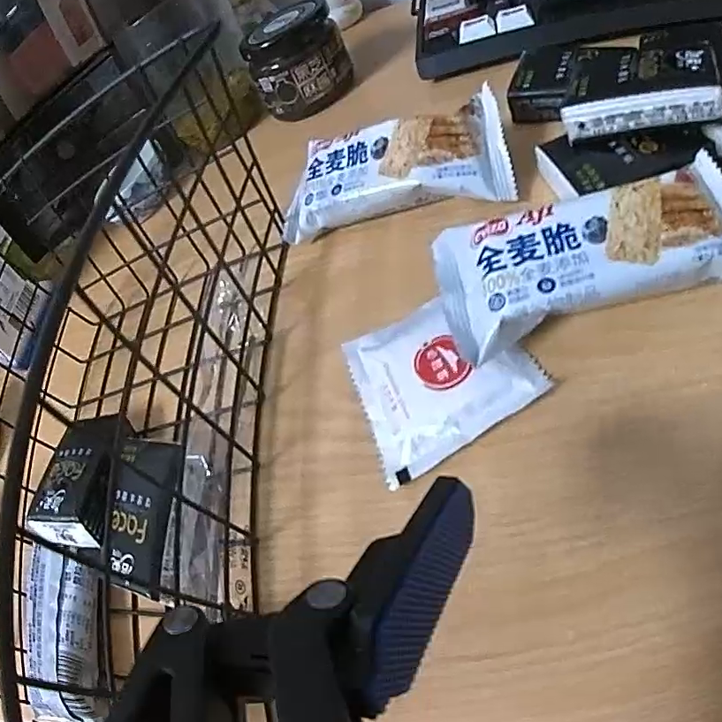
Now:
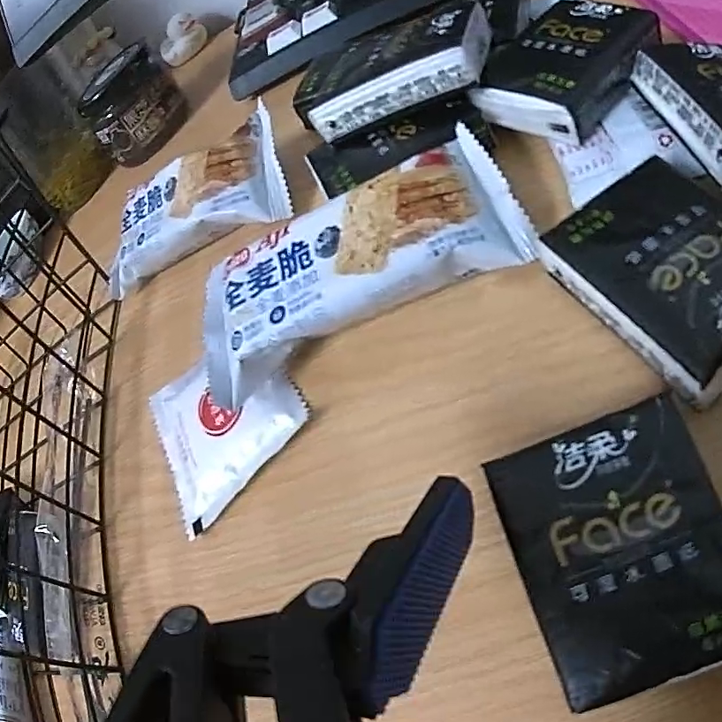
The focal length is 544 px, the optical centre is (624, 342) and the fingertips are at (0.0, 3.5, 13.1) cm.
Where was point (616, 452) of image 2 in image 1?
out of view
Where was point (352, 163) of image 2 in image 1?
[595, 163]
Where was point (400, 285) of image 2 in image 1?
[662, 279]
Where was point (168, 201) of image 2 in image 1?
[376, 158]
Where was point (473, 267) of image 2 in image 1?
[715, 275]
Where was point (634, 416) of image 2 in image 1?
out of view
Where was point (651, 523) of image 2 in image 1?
out of view
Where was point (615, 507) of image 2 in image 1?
out of view
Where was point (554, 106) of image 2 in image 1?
out of view
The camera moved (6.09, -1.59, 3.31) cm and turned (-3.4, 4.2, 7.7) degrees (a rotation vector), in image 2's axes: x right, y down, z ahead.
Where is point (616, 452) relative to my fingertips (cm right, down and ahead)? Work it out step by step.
Match in image 1: out of view, so can't triangulate
Estimated depth ≈ 11.8 cm
Right of the camera = (x - centre x) · depth / focal length = (616 - 624) · 11.8 / 544 = -0.2 cm
Down from the camera = (y - centre y) · depth / focal length = (452 - 342) · 11.8 / 544 = 2.4 cm
Offset = (right, down, depth) - fingertips = (-0.2, 2.4, 11.8) - (0.0, 3.5, 13.1) = (-0.2, -1.1, -1.3) cm
If I closed now, would that point be between the fingertips? maybe
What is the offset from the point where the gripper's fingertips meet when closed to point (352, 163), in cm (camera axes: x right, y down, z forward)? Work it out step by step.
Match in image 1: (595, 163)
Lens distortion: too large to triangulate
Estimated depth ≈ 16.8 cm
Right of the camera ≈ -9.6 cm
Down from the camera ≈ -6.4 cm
Offset = (right, down, depth) - fingertips = (-9.6, -6.4, 16.8) - (0.0, 3.5, 13.1) = (-9.6, -9.9, 3.7) cm
If I closed now, would that point be between the fingertips? no
